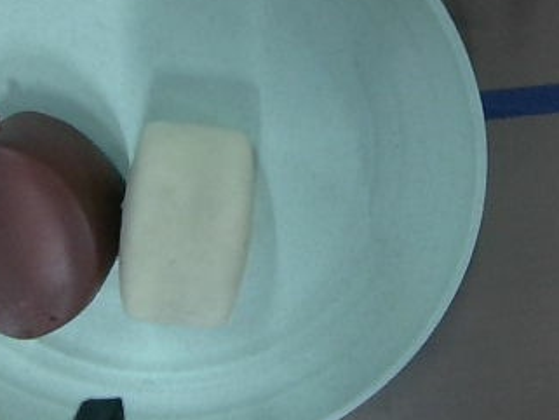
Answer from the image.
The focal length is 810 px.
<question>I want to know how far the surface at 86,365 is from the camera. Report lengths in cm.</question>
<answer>Approximately 28.3 cm.</answer>
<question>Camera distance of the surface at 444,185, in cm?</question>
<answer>25.1 cm.</answer>
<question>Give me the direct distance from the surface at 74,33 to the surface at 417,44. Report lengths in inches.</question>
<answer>It's about 4.0 in.</answer>
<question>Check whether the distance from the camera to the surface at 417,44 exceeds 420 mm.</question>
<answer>No</answer>
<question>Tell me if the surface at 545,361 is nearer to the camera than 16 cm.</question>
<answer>No</answer>
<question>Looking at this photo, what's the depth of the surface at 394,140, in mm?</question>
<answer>Somewhere near 256 mm.</answer>
